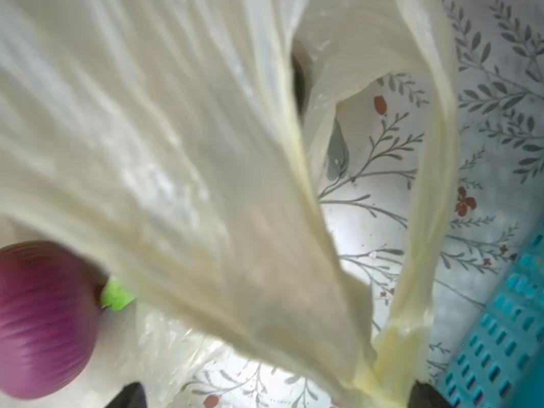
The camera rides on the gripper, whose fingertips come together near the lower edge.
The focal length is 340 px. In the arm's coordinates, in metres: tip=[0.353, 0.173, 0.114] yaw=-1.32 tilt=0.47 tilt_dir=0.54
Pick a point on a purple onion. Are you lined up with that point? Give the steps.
Purple onion: at (31, 318)
Where the gripper would land: (303, 298)
Error right in the image ≈ -0.126 m
Error up in the image ≈ 0.001 m
Image right, in the arm's axes = (cos(yaw), sin(yaw)) = (cos(-1.32), sin(-1.32)) = (0.248, -0.969)
Image up, in the arm's axes = (-sin(yaw), cos(yaw)) = (0.969, 0.248)
Move = error right * image right + error up * image up = -0.126 * (0.248, -0.969) + 0.001 * (0.969, 0.248) = (-0.030, 0.122) m
Target = tip + move = (0.353, 0.173) + (-0.030, 0.122) = (0.323, 0.295) m
Distance to move = sqrt((-0.030)^2 + 0.122^2) = 0.126 m
Lined up (within 0.02 m)? 0.126 >= 0.02, so no
